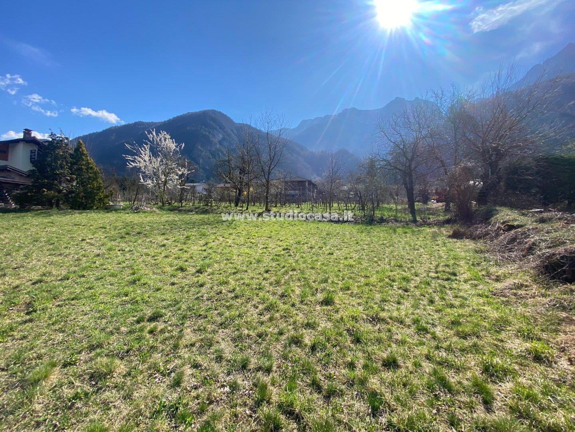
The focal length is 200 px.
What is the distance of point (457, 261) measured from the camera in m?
6.12

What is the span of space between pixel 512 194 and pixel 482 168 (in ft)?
7.24

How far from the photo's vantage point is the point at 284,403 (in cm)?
205

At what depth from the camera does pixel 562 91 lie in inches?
510

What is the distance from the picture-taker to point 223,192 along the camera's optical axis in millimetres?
26375

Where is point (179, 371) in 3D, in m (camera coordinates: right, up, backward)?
(-1.26, -1.82, -2.39)

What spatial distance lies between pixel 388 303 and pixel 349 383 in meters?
2.12

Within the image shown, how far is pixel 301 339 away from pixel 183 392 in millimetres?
1551

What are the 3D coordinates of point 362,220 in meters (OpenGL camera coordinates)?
(5.60, -0.31, -15.17)

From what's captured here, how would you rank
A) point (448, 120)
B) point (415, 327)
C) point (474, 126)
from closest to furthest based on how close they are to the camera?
point (415, 327), point (474, 126), point (448, 120)

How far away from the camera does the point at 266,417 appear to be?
1.90m

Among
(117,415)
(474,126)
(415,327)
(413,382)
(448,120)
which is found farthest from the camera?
(448,120)

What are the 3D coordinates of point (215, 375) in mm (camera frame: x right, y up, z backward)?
(-837, -1853, -2383)

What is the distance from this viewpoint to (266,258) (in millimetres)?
6508

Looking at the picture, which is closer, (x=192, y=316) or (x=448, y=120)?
(x=192, y=316)

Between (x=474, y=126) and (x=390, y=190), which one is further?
(x=390, y=190)

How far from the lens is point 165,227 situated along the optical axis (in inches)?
409

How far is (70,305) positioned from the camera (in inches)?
143

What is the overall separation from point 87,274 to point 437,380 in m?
6.94

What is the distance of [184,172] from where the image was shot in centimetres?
2497

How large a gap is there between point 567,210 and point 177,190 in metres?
32.6

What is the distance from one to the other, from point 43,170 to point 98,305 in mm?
19484

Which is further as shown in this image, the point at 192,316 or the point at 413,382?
the point at 192,316
